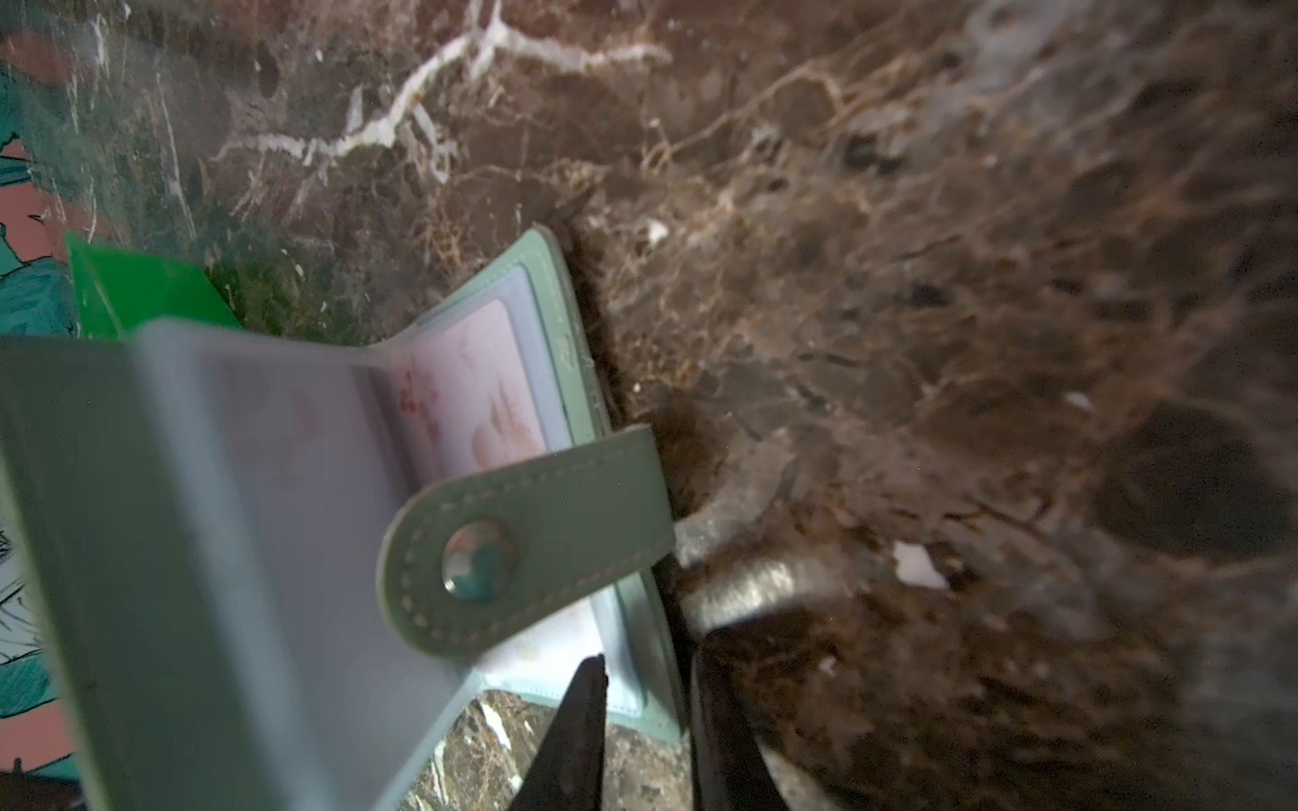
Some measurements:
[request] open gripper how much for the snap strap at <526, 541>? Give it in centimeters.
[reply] 2.3 centimeters
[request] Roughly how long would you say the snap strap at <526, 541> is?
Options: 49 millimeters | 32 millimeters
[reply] 49 millimeters
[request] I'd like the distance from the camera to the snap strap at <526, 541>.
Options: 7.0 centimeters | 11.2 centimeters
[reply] 7.0 centimeters
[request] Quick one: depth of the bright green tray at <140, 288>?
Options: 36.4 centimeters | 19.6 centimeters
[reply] 19.6 centimeters
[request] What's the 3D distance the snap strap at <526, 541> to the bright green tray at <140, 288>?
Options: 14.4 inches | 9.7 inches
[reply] 9.7 inches
